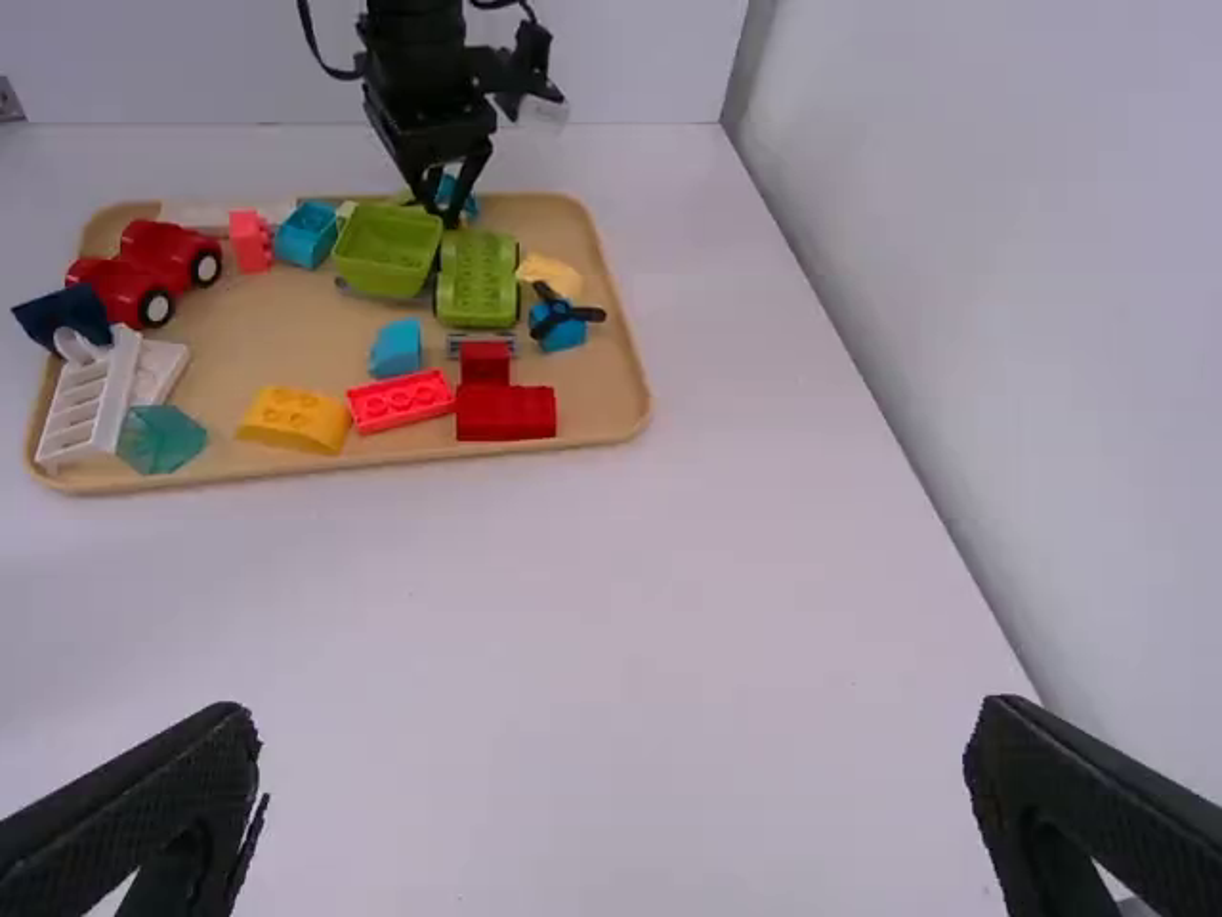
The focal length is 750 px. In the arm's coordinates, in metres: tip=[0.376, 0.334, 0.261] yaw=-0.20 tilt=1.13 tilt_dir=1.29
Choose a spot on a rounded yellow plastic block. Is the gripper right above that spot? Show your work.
Rounded yellow plastic block: pixel (287, 419)
Spot straight below the gripper: below the image
Error right in the image ≈ -0.160 m
Error up in the image ≈ 0.271 m
Image right, in the arm's axes = (cos(yaw), sin(yaw)) = (cos(-0.20), sin(-0.20)) = (0.980, -0.199)
Image up, in the arm's axes = (-sin(yaw), cos(yaw)) = (0.199, 0.980)
Move = error right × image right + error up × image up = -0.160 × (0.980, -0.199) + 0.271 × (0.199, 0.980) = (-0.103, 0.297) m
Target = tip + move = (0.376, 0.334) + (-0.103, 0.297) = (0.273, 0.631) m
Distance to move = √((-0.103)² + 0.297²) = 0.314 m
Lined up (within 0.02 m)? 0.314 ≥ 0.02, so no
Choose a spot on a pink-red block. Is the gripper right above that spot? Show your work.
Pink-red block: pixel (409, 400)
Spot straight below the gripper: below the image
Error right in the image ≈ -0.093 m
Error up in the image ≈ 0.303 m
Image right, in the arm's axes = (cos(yaw), sin(yaw)) = (cos(-0.20), sin(-0.20)) = (0.980, -0.199)
Image up, in the arm's axes = (-sin(yaw), cos(yaw)) = (0.199, 0.980)
Move = error right × image right + error up × image up = -0.093 × (0.980, -0.199) + 0.303 × (0.199, 0.980) = (-0.031, 0.315) m
Target = tip + move = (0.376, 0.334) + (-0.031, 0.315) = (0.345, 0.649) m
Distance to move = √((-0.031)² + 0.315²) = 0.317 m
Lined up (within 0.02 m)? 0.317 ≥ 0.02, so no
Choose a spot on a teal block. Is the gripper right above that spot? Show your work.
Teal block: pixel (159, 440)
Spot straight below the gripper: below the image
Error right in the image ≈ -0.230 m
Error up in the image ≈ 0.253 m
Image right, in the arm's axes = (cos(yaw), sin(yaw)) = (cos(-0.20), sin(-0.20)) = (0.980, -0.199)
Image up, in the arm's axes = (-sin(yaw), cos(yaw)) = (0.199, 0.980)
Move = error right × image right + error up × image up = -0.230 × (0.980, -0.199) + 0.253 × (0.199, 0.980) = (-0.175, 0.294) m
Target = tip + move = (0.376, 0.334) + (-0.175, 0.294) = (0.201, 0.628) m
Distance to move = √((-0.175)² + 0.294²) = 0.342 m
Lined up (within 0.02 m)? 0.342 ≥ 0.02, so no
